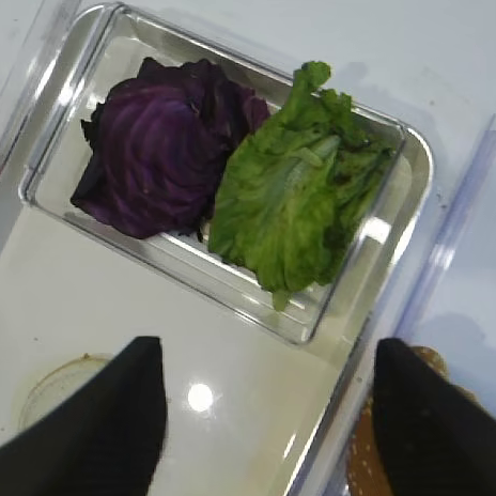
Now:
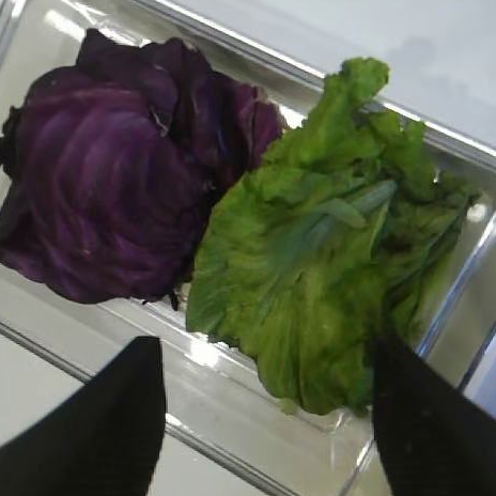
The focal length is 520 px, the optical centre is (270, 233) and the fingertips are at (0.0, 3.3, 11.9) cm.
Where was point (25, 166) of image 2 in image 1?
[106, 139]
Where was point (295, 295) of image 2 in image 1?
[281, 220]
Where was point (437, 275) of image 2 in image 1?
[368, 199]
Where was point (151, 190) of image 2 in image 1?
[189, 150]
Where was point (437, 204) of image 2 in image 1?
[365, 150]
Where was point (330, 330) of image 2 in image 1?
[304, 237]
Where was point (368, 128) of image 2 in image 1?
[320, 103]
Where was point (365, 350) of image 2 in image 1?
[324, 239]
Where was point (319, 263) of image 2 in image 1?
[296, 196]
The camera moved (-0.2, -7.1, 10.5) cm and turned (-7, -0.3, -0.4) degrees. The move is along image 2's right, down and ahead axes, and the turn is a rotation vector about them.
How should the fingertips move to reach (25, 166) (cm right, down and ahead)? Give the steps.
Same point in image 1: (106, 139)
Lens distortion: small
With the camera's turn undone = (106, 139) rotated by (7, 0.3, 0.4) degrees = (105, 71)
Parallax in y = 71 − 166 = -95 px
Pixels from centre = 71 − 233 = -162 px
Depth = (focal length × move down − pixels from centre × move ahead) ÷ parallax = (520 × (-7.1) − (-162) × 10.5) ÷ (-95) = (-3692 − (-1701)) ÷ (-95) = -1991 ÷ (-95) = 21.0 cm
Right of the camera = (x − centre x) × depth ÷ focal length = (25 − 270) × 21.0 ÷ 520 = -9.9 cm
Down from the camera = (y − centre y) × depth ÷ focal length = (166 − 233) × 21.0 ÷ 520 = -2.7 cm
Offset = (right, down, depth) − fingertips = (-9.9, -2.7, 21.0) − (0.0, 3.3, 11.9) = (-9.9, -6.0, 9.1) cm
Between the fingers? no
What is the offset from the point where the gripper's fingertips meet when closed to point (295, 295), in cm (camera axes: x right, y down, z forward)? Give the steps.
Same point in image 1: (281, 220)
Lens distortion: small
With the camera's turn undone = (281, 220) rotated by (7, 0.3, 0.4) degrees = (284, 156)
Parallax in y = 156 − 295 = -139 px
Pixels from centre = 156 − 233 = -77 px
Depth = (focal length × move down − pixels from centre × move ahead) ÷ parallax = (520 × (-7.1) − (-77) × 10.5) ÷ (-139) = (-3692 − (-808.5)) ÷ (-139) = -2883.5 ÷ (-139) = 20.7 cm
Right of the camera = (x − centre x) × depth ÷ focal length = (295 − 270) × 20.7 ÷ 520 = 1.0 cm
Down from the camera = (y − centre y) × depth ÷ focal length = (295 − 233) × 20.7 ÷ 520 = 2.5 cm
Offset = (right, down, depth) − fingertips = (1.0, 2.5, 20.7) − (0.0, 3.3, 11.9) = (1.0, -0.8, 8.8) cm
Between the fingers? no
